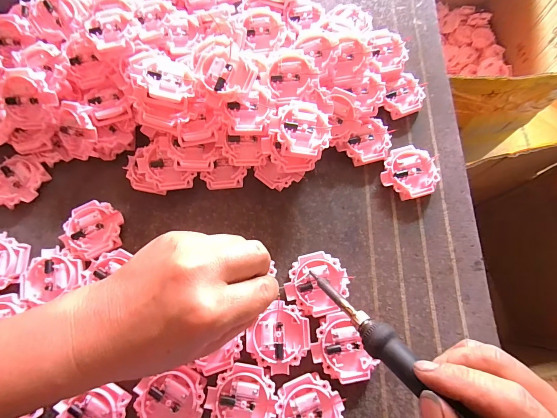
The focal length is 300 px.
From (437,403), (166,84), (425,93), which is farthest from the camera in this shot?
(425,93)

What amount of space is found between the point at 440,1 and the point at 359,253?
912 mm

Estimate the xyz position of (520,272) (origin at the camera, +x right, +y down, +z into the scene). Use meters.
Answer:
(0.624, 0.162, 0.753)

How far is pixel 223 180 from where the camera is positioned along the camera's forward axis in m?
0.292

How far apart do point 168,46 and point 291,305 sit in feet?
0.955

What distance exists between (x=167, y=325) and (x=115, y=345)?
1.30 inches

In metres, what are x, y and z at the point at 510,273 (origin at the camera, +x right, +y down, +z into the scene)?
(0.619, 0.171, 0.779)

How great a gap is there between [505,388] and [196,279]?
16.4 centimetres

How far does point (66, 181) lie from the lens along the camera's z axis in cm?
31.4

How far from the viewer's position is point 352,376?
0.236 meters

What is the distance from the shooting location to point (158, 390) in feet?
0.770

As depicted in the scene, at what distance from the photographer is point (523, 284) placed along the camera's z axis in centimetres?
75.3

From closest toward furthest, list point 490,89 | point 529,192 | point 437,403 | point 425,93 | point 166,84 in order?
point 437,403 → point 166,84 → point 425,93 → point 490,89 → point 529,192

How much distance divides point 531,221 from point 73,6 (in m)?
0.931

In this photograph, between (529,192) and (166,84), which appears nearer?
(166,84)

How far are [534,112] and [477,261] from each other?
1.970 feet

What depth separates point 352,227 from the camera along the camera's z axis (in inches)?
11.25

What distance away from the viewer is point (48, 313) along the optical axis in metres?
0.178

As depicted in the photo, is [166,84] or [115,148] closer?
[166,84]

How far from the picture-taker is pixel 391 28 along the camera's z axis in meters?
0.364

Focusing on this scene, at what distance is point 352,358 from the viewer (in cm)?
24.2

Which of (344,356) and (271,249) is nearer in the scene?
(344,356)

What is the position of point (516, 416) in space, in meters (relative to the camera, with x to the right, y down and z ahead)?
(0.109, 0.095, 0.134)
